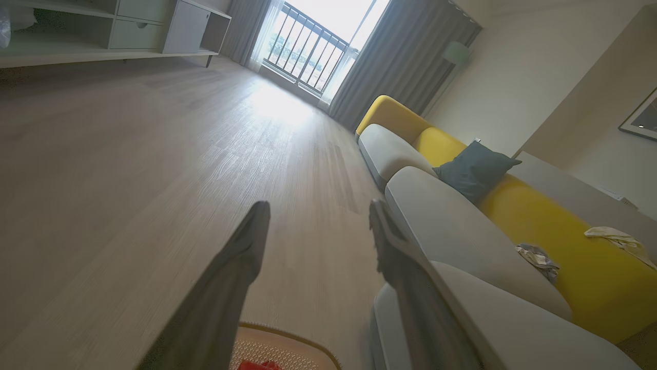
<question>Is it the spot at (x=218, y=72) or the spot at (x=108, y=75) that's farther from the camera?</question>
<answer>spot at (x=218, y=72)</answer>
<question>Find the depth of the spot at (x=363, y=91). In feet, please. Round it. Just the number.</question>
<answer>12</answer>
<question>depth check: the spot at (x=432, y=240) vs the spot at (x=262, y=119), which is farther</question>
<answer>spot at (x=262, y=119)</answer>
<question>the depth at the spot at (x=449, y=176)? In feet, please. Round it. Just the number.</question>
<answer>6</answer>
